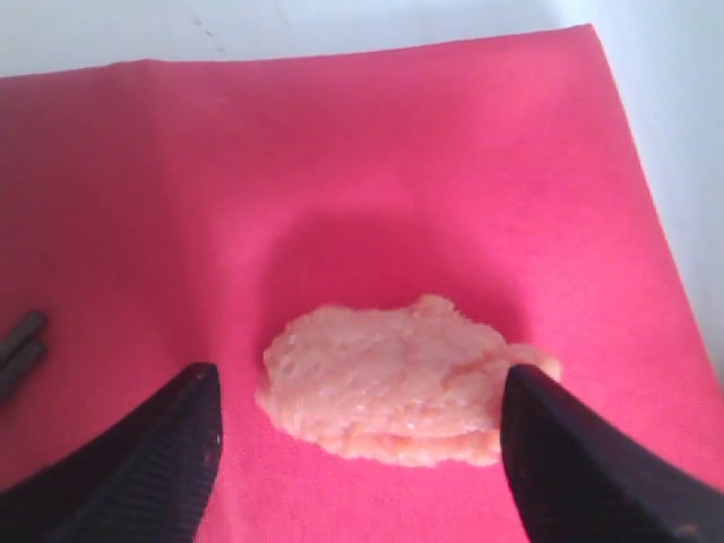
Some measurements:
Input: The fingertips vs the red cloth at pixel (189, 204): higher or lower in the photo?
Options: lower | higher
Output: lower
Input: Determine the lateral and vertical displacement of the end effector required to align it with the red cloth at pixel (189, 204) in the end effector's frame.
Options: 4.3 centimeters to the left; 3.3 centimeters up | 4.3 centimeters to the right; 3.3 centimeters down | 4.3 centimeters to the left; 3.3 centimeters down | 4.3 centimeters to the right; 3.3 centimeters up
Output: 4.3 centimeters to the left; 3.3 centimeters up
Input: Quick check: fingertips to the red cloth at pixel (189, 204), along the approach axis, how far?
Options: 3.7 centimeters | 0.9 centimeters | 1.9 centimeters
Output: 3.7 centimeters
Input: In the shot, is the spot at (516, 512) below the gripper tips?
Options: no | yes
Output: yes
